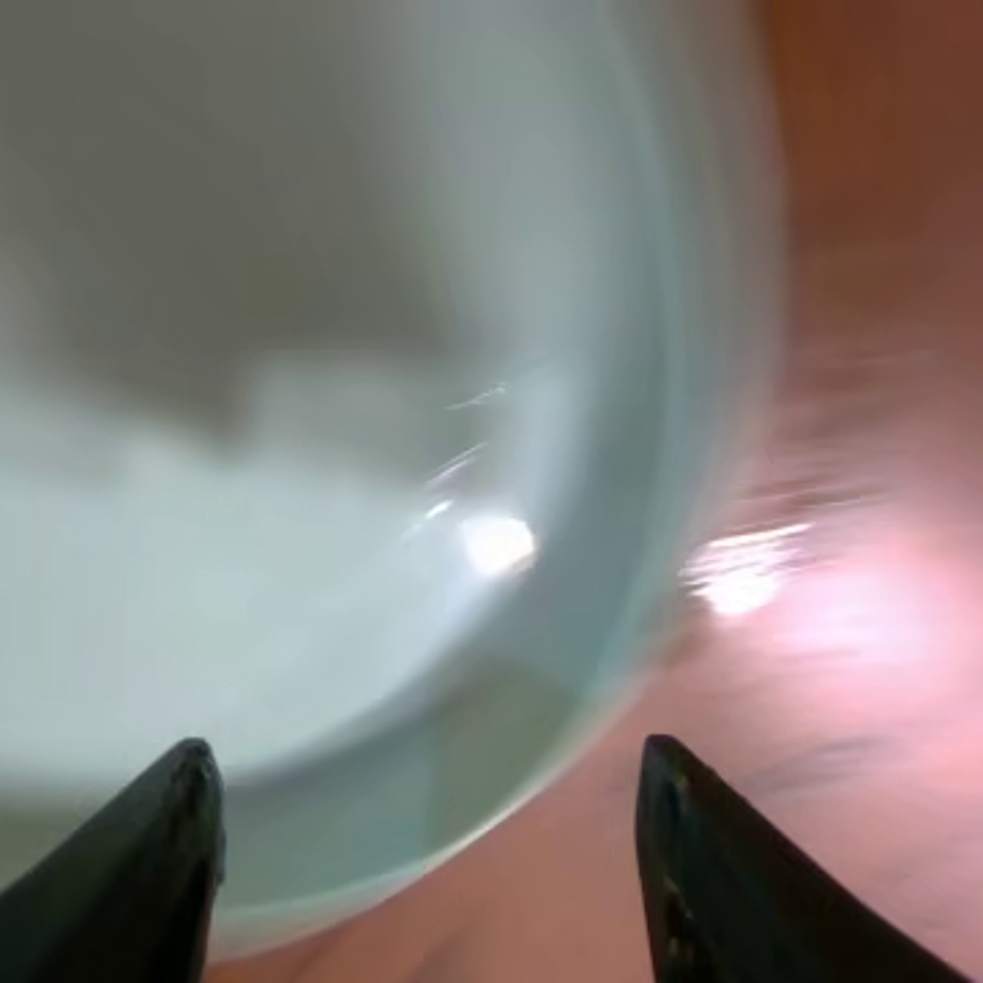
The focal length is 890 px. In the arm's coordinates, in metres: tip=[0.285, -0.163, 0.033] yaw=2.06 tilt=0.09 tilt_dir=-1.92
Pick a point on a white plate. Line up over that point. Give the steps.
White plate: pixel (154, 342)
Where the gripper would land: (434, 604)
Error right in the image ≈ -0.041 m
Error up in the image ≈ 0.041 m
Image right, in the arm's axes = (cos(yaw), sin(yaw)) = (cos(2.06), sin(2.06)) = (-0.470, 0.883)
Image up, in the arm's axes = (-sin(yaw), cos(yaw)) = (-0.883, -0.470)
Move = error right · image right + error up · image up = -0.041 · (-0.470, 0.883) + 0.041 · (-0.883, -0.470) = (-0.017, -0.055) m
Goal = tip + move = (0.285, -0.163) + (-0.017, -0.055) = (0.268, -0.218) m
Distance to move = √((-0.017)² + (-0.055)²) = 0.058 m
Lined up before the move (within 0.02 m)? 0.058 ≥ 0.02, so no
